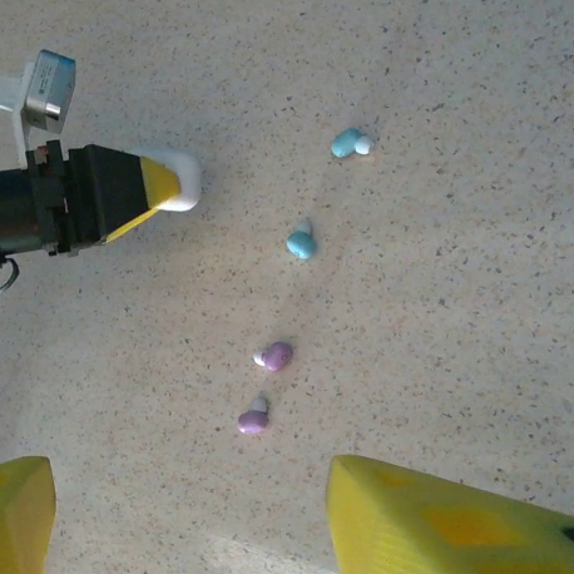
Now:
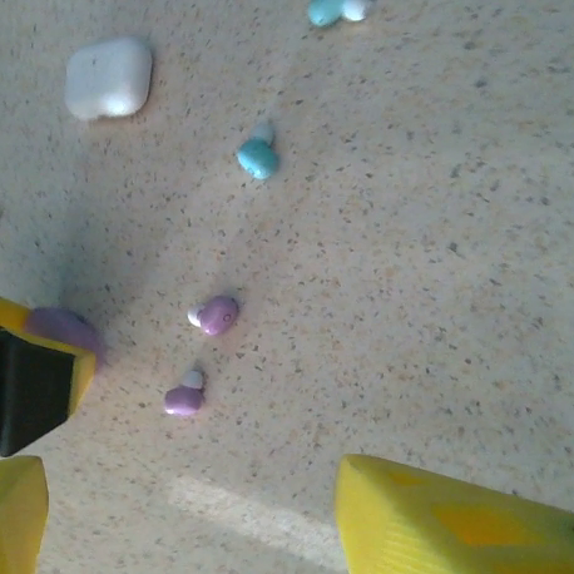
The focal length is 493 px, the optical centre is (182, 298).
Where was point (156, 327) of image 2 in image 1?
[227, 368]
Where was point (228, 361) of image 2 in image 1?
[285, 390]
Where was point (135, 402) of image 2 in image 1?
[212, 428]
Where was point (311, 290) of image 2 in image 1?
[345, 335]
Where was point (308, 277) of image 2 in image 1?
[342, 326]
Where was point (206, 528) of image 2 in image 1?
[273, 521]
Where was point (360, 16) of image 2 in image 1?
[367, 151]
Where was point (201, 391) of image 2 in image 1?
[265, 414]
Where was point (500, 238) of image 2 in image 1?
[472, 295]
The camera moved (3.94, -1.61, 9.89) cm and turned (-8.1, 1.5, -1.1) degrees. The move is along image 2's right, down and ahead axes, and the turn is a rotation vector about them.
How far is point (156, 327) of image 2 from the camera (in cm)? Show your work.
Match in image 1: (227, 368)
Lens distortion: small
Corrected for the turn = (227, 368) rotated by (8.1, -1.5, 1.1) degrees = (213, 298)
Disparity in x = 213 - 156 = 57 px
Pixels from centre = 213 - 182 = 31 px
Depth = (focal length × move right - pixels from centre × move ahead) / disparity = (493 × 3.94 - 31 × 9.89) / 57 = (1942.42 - 306.59) / 57 = 1635.83 / 57 = 28.7 cm
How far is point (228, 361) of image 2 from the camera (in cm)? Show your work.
Match in image 1: (285, 390)
Lens distortion: small
Corrected for the turn = (285, 390) rotated by (8.1, -1.5, 1.1) degrees = (269, 321)
Disparity in x = 269 - 228 = 41 px
Pixels from centre = 269 - 182 = 87 px
Depth = (focal length × move right - pixels from centre × move ahead) / disparity = (493 × 3.94 - 87 × 9.89) / 41 = (1942.42 - 860.43) / 41 = 1081.99 / 41 = 26.4 cm
